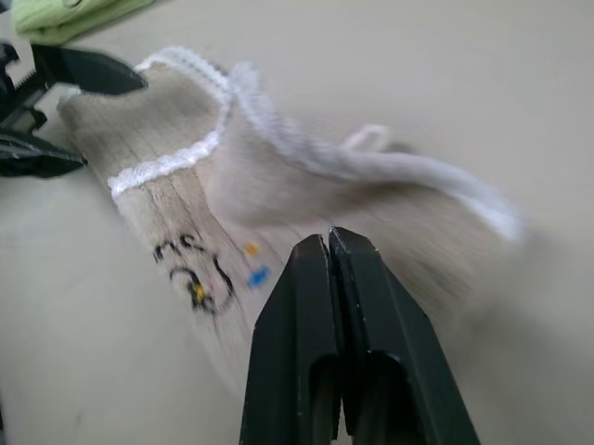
how far away is the surface at column 235, row 281 from the surface at column 180, row 167 9.1 cm
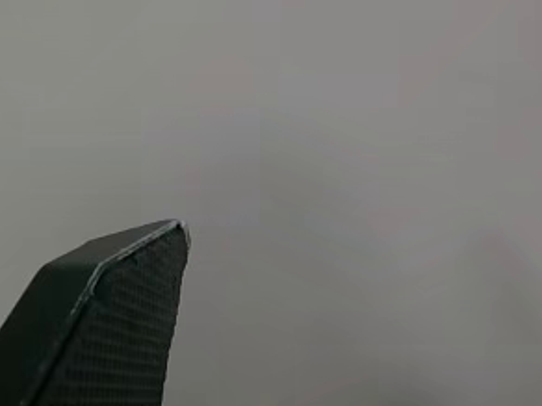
how far away is the surface at column 73, row 284 from the surface at column 15, row 327 0.7 cm
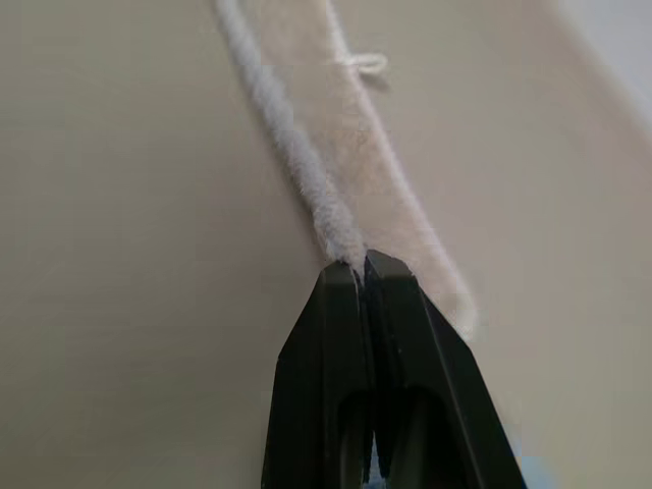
how far away is the surface at column 287, row 357 from the surface at column 392, row 366 1.7 cm
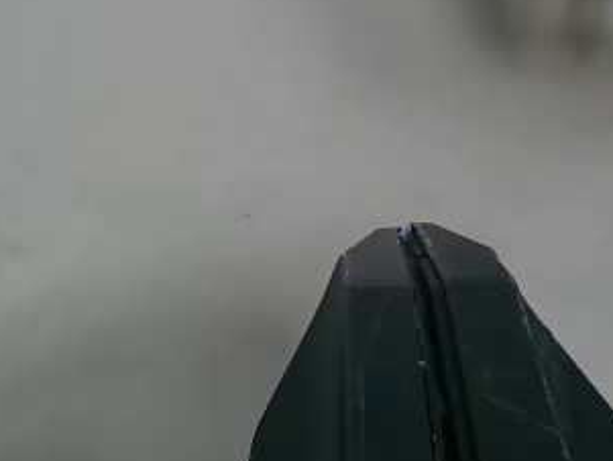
how far away is the surface at column 416, row 437 from the surface at column 457, row 329 1.2 cm
